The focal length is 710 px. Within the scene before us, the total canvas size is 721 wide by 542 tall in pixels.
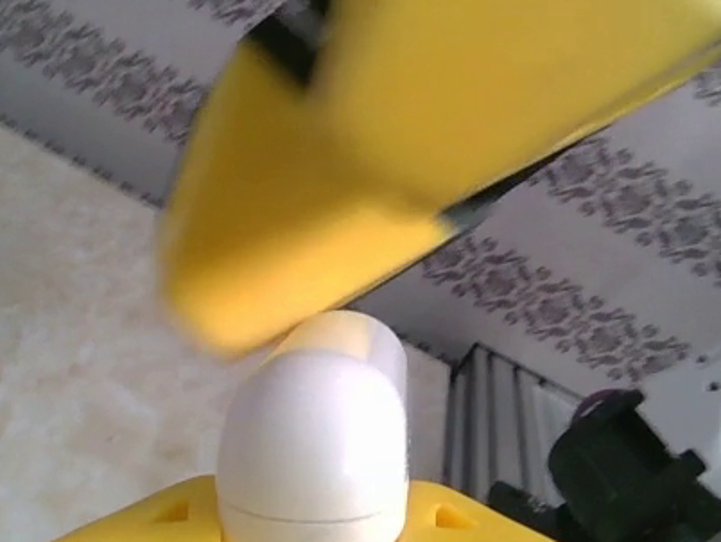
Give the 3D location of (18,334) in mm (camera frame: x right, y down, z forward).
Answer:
(-218, 41, 435)

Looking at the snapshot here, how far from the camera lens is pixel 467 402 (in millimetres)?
652

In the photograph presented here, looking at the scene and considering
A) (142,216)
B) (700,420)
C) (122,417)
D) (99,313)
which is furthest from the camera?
(142,216)

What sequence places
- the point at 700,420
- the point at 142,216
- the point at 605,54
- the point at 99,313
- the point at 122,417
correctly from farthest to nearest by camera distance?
1. the point at 142,216
2. the point at 99,313
3. the point at 122,417
4. the point at 700,420
5. the point at 605,54

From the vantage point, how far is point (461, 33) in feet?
0.22

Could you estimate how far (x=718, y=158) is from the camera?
639 millimetres

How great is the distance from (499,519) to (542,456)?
0.57 m

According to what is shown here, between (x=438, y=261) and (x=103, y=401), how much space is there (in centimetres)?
38.3

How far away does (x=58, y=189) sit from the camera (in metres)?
0.60

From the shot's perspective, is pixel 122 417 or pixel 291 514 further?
pixel 122 417

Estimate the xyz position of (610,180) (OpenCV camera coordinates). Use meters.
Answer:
(0.227, -0.083, 0.659)

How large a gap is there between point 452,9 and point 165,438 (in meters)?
0.40

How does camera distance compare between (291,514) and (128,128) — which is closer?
(291,514)

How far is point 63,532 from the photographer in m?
0.34

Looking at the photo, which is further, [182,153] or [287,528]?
[182,153]

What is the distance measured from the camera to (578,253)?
689 millimetres

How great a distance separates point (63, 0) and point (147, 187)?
201mm

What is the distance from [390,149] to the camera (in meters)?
0.07

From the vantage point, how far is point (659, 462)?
1.253 feet

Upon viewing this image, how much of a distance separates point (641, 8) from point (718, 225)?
2.183 ft

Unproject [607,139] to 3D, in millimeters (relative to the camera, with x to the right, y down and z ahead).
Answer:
(219, -118, 646)

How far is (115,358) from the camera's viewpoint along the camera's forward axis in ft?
1.51
